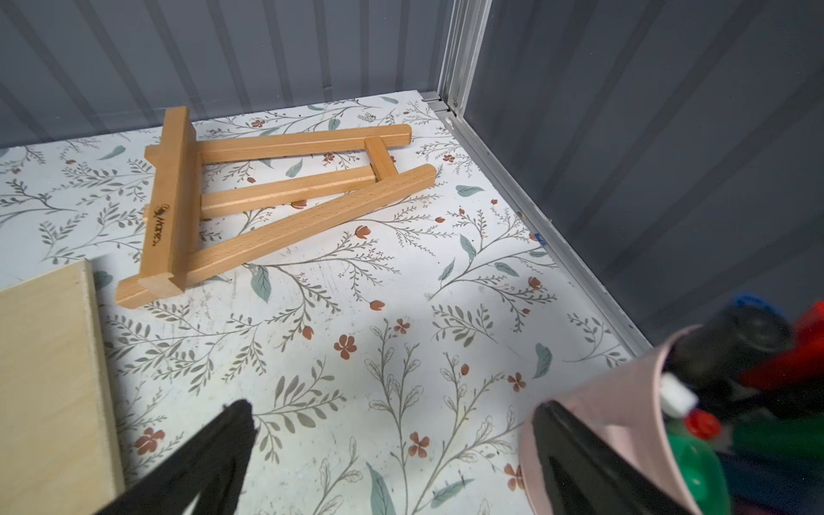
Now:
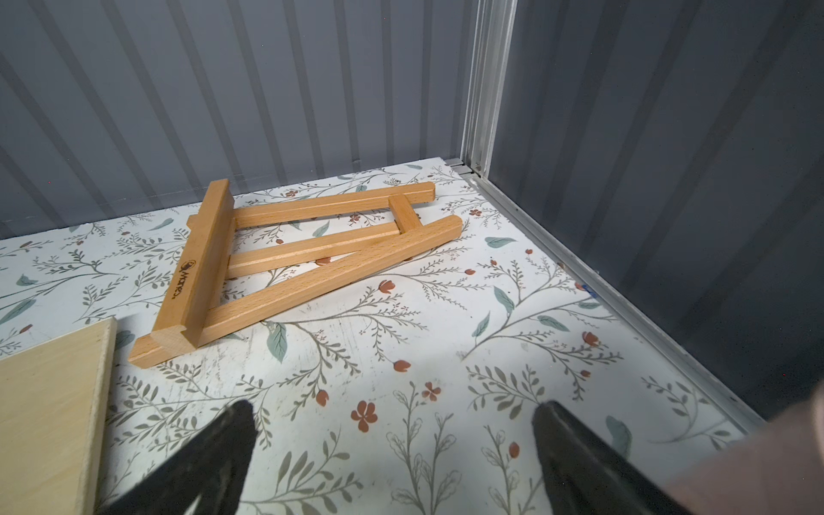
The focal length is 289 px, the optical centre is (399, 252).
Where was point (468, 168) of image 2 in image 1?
[444, 104]
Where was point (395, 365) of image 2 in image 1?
[371, 304]
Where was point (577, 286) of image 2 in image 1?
[530, 236]
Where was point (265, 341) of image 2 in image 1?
[248, 283]
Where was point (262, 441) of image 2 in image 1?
[257, 368]
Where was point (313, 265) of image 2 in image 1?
[289, 208]
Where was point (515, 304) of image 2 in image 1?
[477, 251]
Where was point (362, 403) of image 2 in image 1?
[343, 336]
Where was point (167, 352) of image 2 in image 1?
[153, 295]
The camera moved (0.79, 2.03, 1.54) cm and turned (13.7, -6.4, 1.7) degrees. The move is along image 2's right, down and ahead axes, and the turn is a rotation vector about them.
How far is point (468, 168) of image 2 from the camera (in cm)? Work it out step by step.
In image 1: (444, 104)
Lens distortion: small, but non-square pixels can throw off triangulation
Depth by eye ≈ 47.5 cm
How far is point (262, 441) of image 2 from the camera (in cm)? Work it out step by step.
In image 1: (257, 368)
Lens distortion: small, but non-square pixels can throw off triangulation
Depth by eye ≈ 17.3 cm
